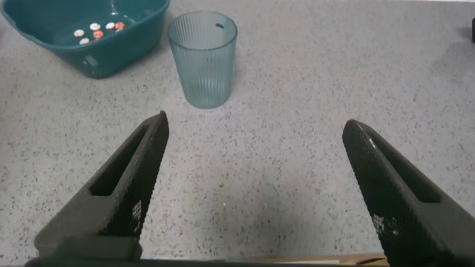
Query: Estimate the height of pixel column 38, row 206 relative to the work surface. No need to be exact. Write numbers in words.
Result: Zero centimetres.
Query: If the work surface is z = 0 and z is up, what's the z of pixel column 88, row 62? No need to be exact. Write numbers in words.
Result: Five centimetres.
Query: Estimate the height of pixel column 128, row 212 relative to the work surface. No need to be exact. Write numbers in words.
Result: Twenty centimetres.
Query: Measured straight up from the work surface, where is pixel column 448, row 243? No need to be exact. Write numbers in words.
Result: Twenty-one centimetres.
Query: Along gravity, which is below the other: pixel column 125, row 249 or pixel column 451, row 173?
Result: Pixel column 451, row 173.
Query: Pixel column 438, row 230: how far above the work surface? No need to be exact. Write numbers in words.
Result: Twenty-one centimetres.
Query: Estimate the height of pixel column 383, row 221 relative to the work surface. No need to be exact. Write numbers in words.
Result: Nineteen centimetres.
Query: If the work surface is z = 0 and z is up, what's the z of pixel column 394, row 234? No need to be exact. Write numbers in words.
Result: Nineteen centimetres.
